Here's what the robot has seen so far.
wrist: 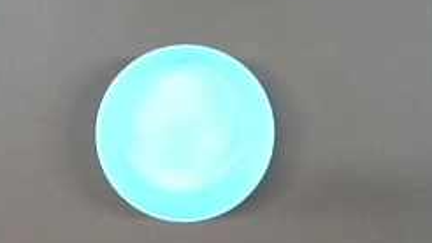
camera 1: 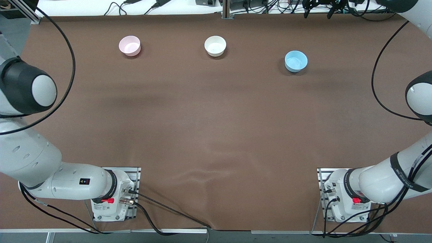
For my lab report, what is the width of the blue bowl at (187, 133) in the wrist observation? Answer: 12.2 cm
